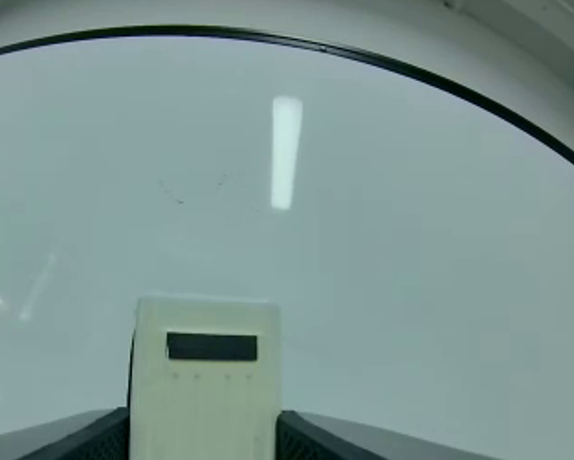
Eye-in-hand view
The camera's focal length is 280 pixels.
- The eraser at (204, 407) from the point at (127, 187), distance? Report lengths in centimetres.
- Best guess: 13.1cm.
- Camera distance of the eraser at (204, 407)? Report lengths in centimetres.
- Approximately 7.4cm.
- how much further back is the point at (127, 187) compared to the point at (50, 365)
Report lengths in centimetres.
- I'd say 5.3cm.
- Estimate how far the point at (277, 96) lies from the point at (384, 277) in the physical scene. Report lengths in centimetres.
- They're about 14.1cm apart.
